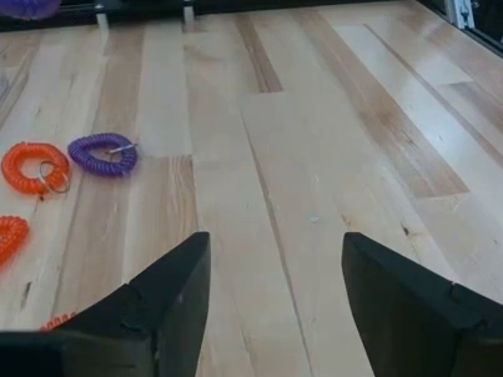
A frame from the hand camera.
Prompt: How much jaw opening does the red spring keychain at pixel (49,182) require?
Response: 47 millimeters

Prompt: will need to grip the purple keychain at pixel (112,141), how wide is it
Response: 50 millimeters

